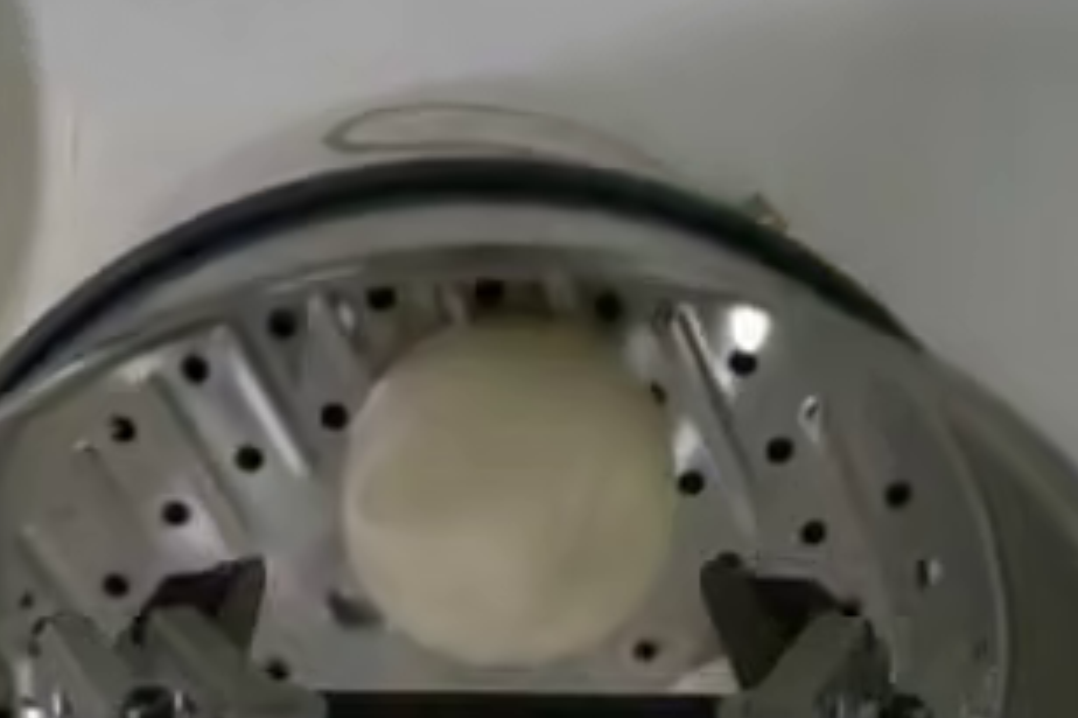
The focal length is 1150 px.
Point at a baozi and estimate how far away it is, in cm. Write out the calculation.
Pixel: (509, 485)
Endpoints: (509, 323), (509, 663)
Apparent size = 663 - 323 = 340 px
True size ≈ 7.3 cm
Depth = focal length × true size / apparent size = 1150 × 7.3 / 340 = 24.7 cm
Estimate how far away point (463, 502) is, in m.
0.232
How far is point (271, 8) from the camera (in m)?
0.380
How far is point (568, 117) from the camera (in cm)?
39.9
